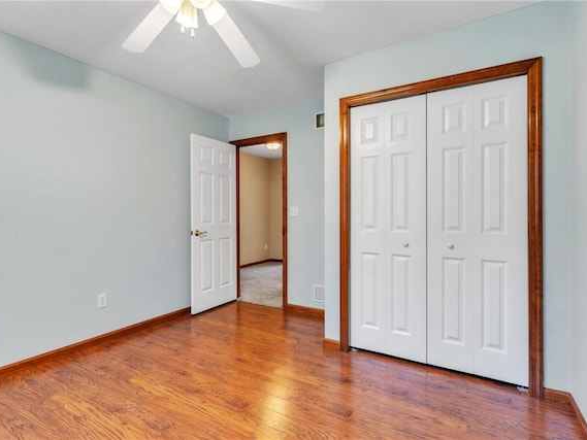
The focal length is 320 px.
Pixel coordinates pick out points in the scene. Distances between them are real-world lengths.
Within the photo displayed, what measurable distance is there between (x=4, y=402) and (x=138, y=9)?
8.02ft

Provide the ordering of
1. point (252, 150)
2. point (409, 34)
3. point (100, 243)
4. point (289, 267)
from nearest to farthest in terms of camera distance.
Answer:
point (409, 34) < point (100, 243) < point (289, 267) < point (252, 150)

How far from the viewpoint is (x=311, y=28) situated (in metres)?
2.10

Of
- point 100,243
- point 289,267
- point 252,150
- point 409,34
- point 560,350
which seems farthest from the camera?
point 252,150

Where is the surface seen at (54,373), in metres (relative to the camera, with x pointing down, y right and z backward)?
(1.06, -1.65, -2.13)

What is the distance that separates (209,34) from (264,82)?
2.96 feet

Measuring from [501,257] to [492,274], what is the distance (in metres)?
0.13

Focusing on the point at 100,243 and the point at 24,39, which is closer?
the point at 24,39

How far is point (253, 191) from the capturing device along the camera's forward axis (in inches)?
280

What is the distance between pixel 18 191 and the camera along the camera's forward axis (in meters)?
2.16

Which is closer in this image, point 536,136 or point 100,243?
point 536,136

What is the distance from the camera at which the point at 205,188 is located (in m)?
3.60

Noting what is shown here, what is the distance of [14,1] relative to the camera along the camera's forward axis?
1787mm

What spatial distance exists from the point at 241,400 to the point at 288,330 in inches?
46.9

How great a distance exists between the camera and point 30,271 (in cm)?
222

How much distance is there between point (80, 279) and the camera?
99.4 inches

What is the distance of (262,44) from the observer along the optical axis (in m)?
2.29

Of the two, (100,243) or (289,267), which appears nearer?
(100,243)

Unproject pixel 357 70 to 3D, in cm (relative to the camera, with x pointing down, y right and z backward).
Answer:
(-117, 50, -249)

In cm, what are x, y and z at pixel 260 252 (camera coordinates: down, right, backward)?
(77, -78, -733)

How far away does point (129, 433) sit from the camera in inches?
61.2

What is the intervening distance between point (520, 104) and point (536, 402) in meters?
1.76

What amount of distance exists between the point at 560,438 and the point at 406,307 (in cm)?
100
